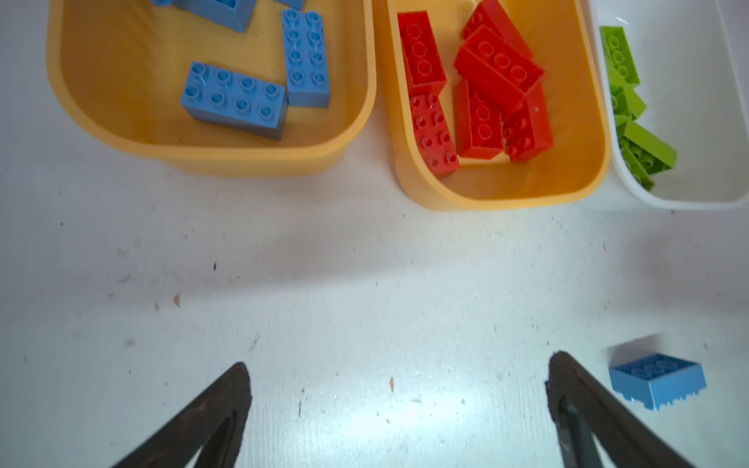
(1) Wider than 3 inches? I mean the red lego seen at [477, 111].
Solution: No.
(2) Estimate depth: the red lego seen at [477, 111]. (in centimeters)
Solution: The z-distance from the camera to the red lego seen at [477, 111] is 22.3 centimeters.
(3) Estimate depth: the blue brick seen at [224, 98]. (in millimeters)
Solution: The estimated depth of the blue brick seen at [224, 98] from the camera is 180 millimeters.
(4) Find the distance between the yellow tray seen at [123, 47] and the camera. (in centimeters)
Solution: The yellow tray seen at [123, 47] is at a depth of 16.8 centimeters.
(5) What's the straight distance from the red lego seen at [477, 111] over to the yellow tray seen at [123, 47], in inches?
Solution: The Euclidean distance from the red lego seen at [477, 111] to the yellow tray seen at [123, 47] measures 10.0 inches.
